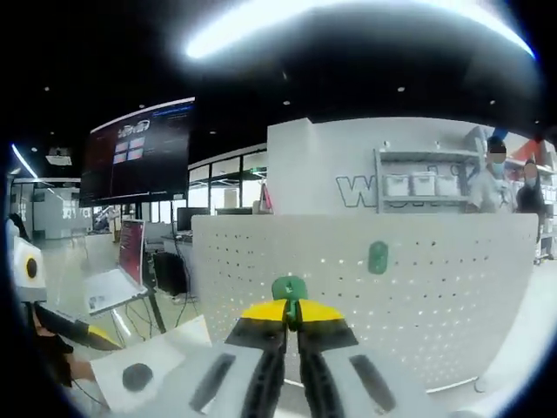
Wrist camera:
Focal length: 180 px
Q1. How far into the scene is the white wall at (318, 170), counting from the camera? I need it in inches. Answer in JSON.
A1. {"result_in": 108.6}

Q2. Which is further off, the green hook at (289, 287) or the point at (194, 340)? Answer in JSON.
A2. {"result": "point at (194, 340)"}

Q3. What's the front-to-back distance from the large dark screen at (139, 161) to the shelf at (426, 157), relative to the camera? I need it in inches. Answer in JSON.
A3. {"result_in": 53.9}

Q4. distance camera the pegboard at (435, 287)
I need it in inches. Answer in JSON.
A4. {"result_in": 7.0}

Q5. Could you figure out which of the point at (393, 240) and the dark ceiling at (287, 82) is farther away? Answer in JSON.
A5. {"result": "dark ceiling at (287, 82)"}

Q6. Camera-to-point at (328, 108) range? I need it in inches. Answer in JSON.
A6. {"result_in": 99.6}

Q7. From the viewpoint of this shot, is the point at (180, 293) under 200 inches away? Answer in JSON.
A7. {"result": true}

